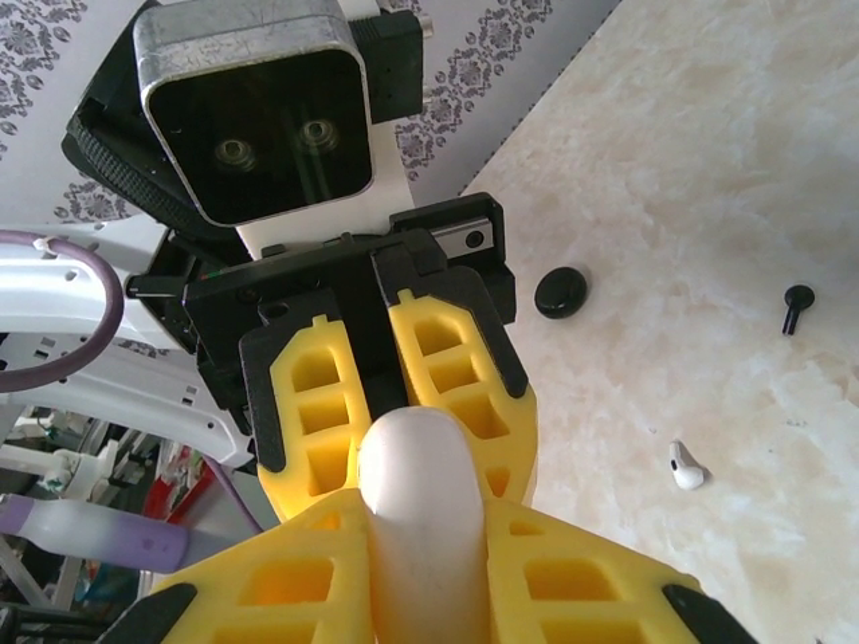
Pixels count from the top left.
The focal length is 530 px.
If this photo were flipped vertically, which side would the black stemmed earbud @ [799, 306] be on, left or right?
A: left B: right
B

Which side of the image has the black stemmed earbud @ [799, 306] in it, left or right?
A: right B: left
A

For the white earbud @ [687, 467] to switch to the other side of the gripper, must it move left or right in the camera's view?
A: right B: left
B

